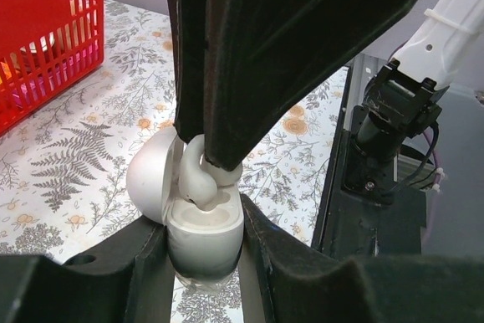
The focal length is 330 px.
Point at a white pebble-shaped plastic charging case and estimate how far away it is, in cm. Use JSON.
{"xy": [204, 238], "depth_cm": 9.1}
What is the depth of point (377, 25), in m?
0.098
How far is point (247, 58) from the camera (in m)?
0.092
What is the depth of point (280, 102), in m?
0.106
